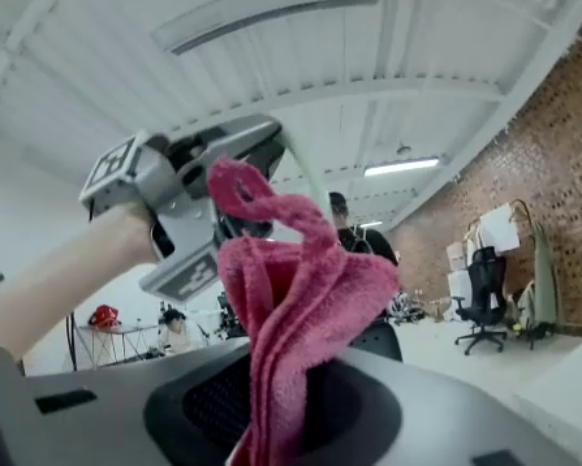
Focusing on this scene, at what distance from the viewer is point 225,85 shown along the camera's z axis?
1.559 meters

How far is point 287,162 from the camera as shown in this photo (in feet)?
9.740

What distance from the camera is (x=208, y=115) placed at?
1.856 m

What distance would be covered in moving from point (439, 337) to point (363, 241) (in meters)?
2.670

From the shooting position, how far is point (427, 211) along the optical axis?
3998mm

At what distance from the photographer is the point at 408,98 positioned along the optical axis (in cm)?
188.1

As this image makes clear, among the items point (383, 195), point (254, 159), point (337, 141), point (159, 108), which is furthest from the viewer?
point (383, 195)

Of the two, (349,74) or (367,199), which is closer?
(349,74)

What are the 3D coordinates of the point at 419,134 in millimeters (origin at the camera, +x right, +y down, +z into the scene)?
(1937, -1471, 2518)

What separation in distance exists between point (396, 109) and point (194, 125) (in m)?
2.394

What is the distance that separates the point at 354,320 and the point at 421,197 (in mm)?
5155

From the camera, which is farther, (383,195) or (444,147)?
(383,195)

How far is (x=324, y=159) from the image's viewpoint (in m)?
3.029

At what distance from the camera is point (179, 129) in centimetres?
192.5

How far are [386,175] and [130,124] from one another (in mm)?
4181

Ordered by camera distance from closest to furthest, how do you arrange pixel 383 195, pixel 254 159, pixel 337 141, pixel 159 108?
1. pixel 254 159
2. pixel 159 108
3. pixel 337 141
4. pixel 383 195

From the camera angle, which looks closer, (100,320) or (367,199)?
(100,320)

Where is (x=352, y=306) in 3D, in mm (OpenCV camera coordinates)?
(25, 29, 75)

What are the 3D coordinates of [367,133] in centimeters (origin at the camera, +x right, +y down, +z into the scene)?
(107.1, -137.5, 249.2)

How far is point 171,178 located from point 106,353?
338.5 centimetres

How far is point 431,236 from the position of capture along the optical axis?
3951 mm

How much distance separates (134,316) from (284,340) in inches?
153.96

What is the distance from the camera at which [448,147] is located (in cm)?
281.1
